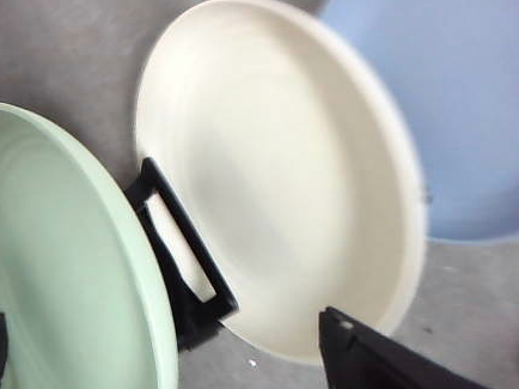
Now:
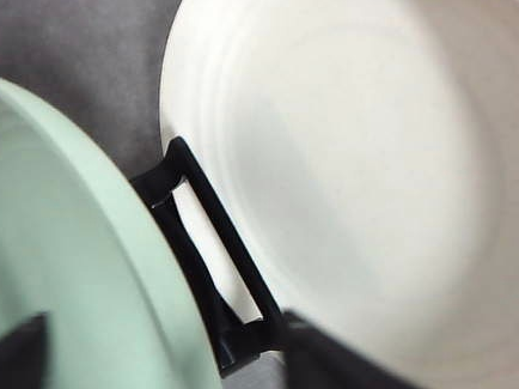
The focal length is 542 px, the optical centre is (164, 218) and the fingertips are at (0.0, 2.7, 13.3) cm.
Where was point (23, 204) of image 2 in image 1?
[35, 204]
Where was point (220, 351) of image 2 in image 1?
[186, 326]
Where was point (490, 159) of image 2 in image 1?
[355, 166]
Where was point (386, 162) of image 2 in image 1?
[296, 173]
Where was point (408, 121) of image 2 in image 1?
[306, 142]
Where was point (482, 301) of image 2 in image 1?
[361, 266]
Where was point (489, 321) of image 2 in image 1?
[366, 280]
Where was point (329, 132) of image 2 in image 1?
[257, 152]
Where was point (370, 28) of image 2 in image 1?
[278, 78]
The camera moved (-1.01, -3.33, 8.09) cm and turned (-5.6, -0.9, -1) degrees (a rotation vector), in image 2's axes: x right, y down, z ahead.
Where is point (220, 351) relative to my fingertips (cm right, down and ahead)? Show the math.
Match in image 1: (186, 326)
Lens distortion: small
Without the rotation = (186, 326) rotated by (5.6, 0.9, 1) degrees = (193, 272)
Parallax in y = 272 - 351 = -79 px
Pixels from centre = 272 - 218 = 54 px
Depth = (focal length · move down - pixels from centre · move ahead) / parallax = (542 · (-3.33) - 54 · 8.09) / (-79) = (-1804.86 - 436.86) / (-79) = -2241.72 / (-79) = 28.4 cm
Right of the camera = (x - centre x) · depth / focal length = (220 - 164) · 28.4 / 542 = 2.9 cm
Down from the camera = (y - centre y) · depth / focal length = (351 - 218) · 28.4 / 542 = 7.0 cm
From the fingertips = (right, down, depth) - fingertips = (2.9, 7.0, 28.4) - (0.0, 2.7, 13.3) = (2.9, 4.3, 15.1) cm
Is that point where the fingertips would close? no
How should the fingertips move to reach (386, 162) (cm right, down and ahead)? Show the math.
Match in image 1: (296, 173)
Lens distortion: small
Without the rotation = (296, 173) rotated by (5.6, 0.9, 1) degrees = (308, 121)
Parallax in x = 308 - 386 = -78 px
Pixels from centre = 308 - 164 = 144 px
Depth = (focal length · move right - pixels from centre · move ahead) / parallax = (542 · (-1.01) - 144 · 8.09) / (-78) = (-547.42 - 1164.96) / (-78) = -1712.38 / (-78) = 22.0 cm
Right of the camera = (x - centre x) · depth / focal length = (386 - 164) · 22.0 / 542 = 9.0 cm
Down from the camera = (y - centre y) · depth / focal length = (162 - 218) · 22.0 / 542 = -2.3 cm
From the fingertips = (right, down, depth) - fingertips = (9.0, -2.3, 22.0) - (0.0, 2.7, 13.3) = (9.0, -5.0, 8.7) cm
Is that point where the fingertips would close? no
